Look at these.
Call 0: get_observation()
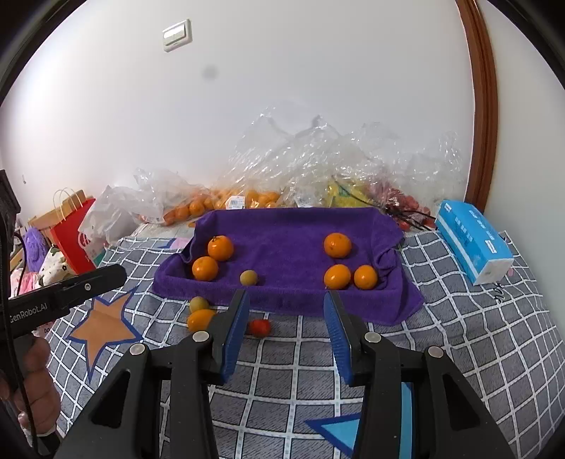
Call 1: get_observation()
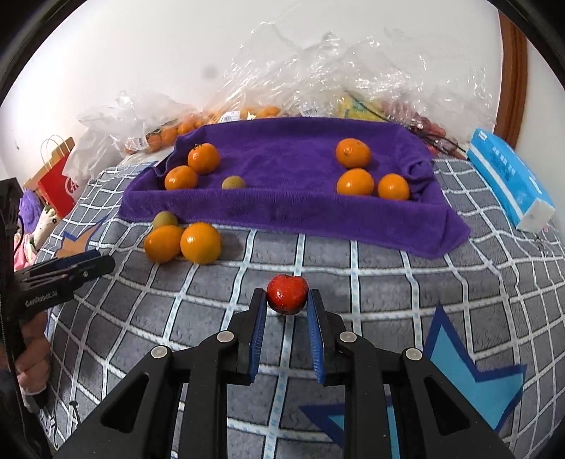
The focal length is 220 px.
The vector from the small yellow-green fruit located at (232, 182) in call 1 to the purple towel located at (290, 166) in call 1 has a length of 0.083 m.
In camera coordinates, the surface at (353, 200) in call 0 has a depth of 0.415 m.
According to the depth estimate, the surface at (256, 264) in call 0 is 0.340 m from the camera.
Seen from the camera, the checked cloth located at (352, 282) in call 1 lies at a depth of 0.147 m.
